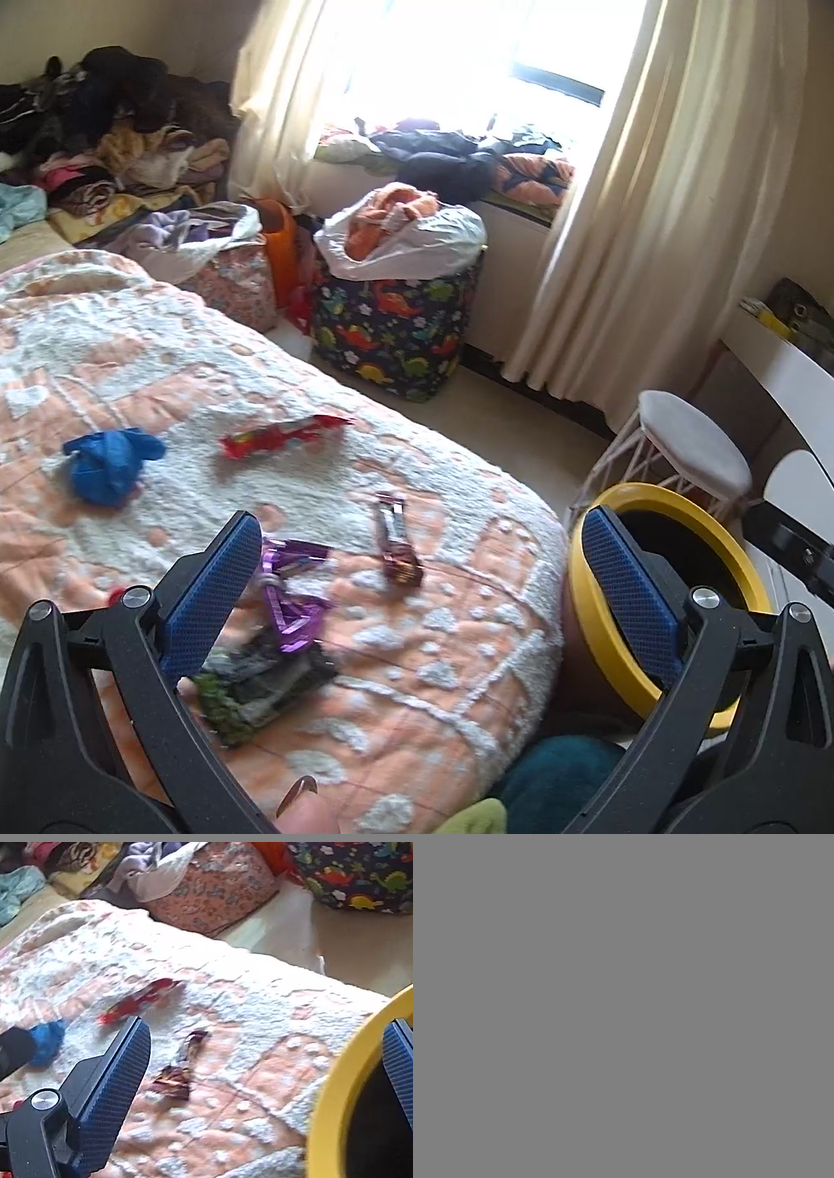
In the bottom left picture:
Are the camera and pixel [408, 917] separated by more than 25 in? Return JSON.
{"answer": true}
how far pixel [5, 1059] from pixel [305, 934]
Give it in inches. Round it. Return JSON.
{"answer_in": 48}
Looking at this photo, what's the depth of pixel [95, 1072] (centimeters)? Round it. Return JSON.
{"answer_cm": 10}
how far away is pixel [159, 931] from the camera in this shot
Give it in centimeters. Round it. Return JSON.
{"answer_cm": 57}
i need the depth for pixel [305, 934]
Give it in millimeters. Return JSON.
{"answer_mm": 1274}
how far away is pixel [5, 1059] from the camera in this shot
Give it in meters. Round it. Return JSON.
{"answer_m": 0.17}
